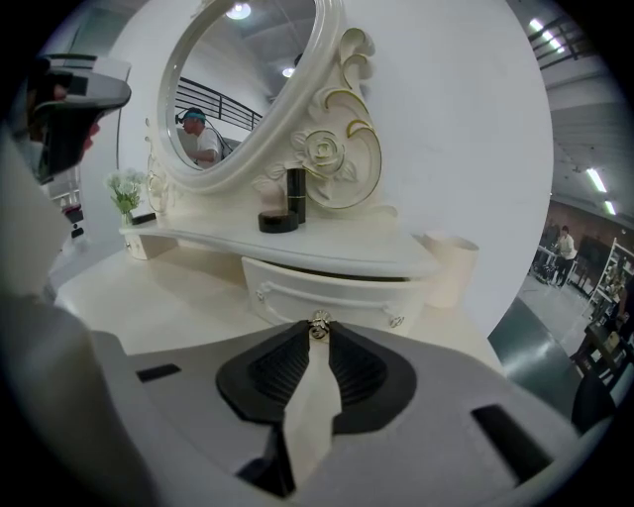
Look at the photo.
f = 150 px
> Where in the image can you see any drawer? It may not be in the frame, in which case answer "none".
x=297, y=288
